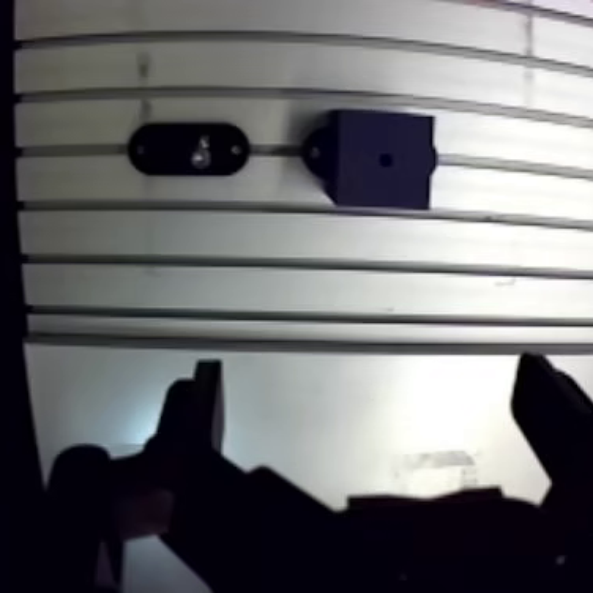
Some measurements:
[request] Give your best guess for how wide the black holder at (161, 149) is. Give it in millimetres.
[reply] I'd say 45 mm.
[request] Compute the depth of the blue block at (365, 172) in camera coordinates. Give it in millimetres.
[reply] That's 449 mm.
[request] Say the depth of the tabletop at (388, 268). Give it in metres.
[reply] It's roughly 0.547 m from the lens.
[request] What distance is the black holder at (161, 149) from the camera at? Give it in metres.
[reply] Estimated at 0.498 m.
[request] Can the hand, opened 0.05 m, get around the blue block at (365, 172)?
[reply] no
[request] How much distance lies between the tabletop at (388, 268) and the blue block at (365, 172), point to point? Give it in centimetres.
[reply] I get 12.5 cm.
